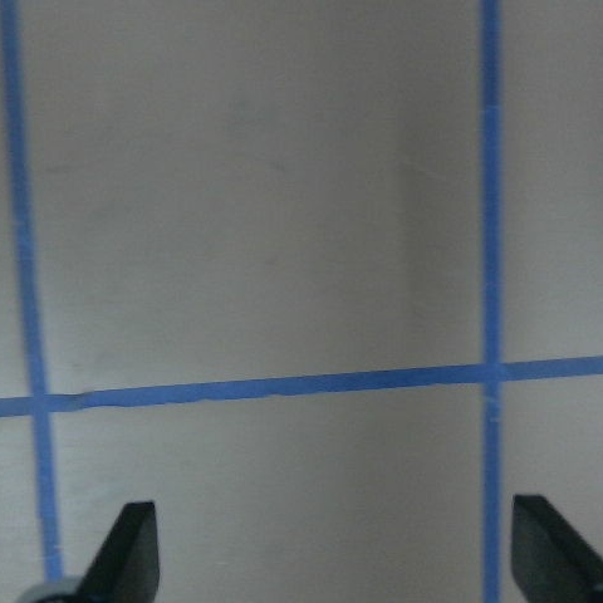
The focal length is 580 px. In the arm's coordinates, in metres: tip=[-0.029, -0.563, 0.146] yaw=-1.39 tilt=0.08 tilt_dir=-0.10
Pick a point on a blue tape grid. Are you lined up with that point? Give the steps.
Blue tape grid: pixel (493, 373)
Going straight down, the gripper lands at: (305, 399)
Gap right in the image: about 0.101 m
Gap up in the image: about 0.012 m
Image right, in the arm's axes = (cos(yaw), sin(yaw)) = (cos(-1.39), sin(-1.39)) = (0.180, -0.984)
Image up, in the arm's axes = (-sin(yaw), cos(yaw)) = (0.984, 0.180)
Move = gap right * image right + gap up * image up = 0.101 * (0.180, -0.984) + 0.012 * (0.984, 0.180) = (0.030, -0.097) m
Target = tip + move = (-0.029, -0.563) + (0.030, -0.097) = (0.001, -0.660) m
Length of the move = sqrt(0.030^2 + (-0.097)^2) = 0.102 m
Lined up (within 0.02 m)? 0.102 >= 0.02, so no
